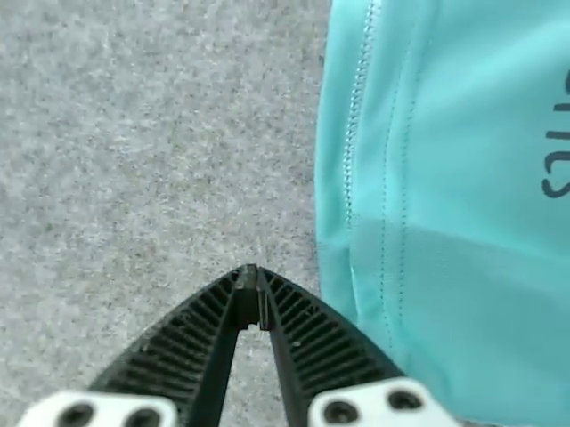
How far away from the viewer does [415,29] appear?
5.28 inches

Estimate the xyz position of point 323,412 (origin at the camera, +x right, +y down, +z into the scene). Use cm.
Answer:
(0.9, 3.6, 7.2)

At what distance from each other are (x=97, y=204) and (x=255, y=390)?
100 mm

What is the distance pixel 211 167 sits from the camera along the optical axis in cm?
15.8

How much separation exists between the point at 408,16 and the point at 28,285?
0.189 metres

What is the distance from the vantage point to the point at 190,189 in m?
0.161

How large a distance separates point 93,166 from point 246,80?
0.074 metres

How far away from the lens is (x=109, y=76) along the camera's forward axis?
16.5 cm

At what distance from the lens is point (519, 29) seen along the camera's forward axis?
127mm

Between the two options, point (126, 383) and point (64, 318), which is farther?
point (64, 318)

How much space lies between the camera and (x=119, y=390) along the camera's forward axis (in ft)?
0.258

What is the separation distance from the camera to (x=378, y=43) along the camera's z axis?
0.449 ft

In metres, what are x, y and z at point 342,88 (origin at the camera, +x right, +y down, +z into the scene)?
(0.023, -0.042, 0.140)

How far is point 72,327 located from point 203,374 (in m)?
0.122

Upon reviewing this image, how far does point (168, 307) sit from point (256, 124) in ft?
0.271

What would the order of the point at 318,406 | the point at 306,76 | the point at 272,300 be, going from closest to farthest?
the point at 318,406 → the point at 272,300 → the point at 306,76

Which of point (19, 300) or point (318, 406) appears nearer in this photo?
point (318, 406)

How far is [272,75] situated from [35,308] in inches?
5.75

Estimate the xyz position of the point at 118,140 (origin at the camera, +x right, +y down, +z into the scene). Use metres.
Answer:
(-0.064, -0.028, 0.166)

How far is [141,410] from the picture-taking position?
0.072 metres

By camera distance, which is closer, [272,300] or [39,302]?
[272,300]

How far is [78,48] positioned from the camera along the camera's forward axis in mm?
167

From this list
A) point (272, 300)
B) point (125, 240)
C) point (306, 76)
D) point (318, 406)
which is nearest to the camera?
point (318, 406)
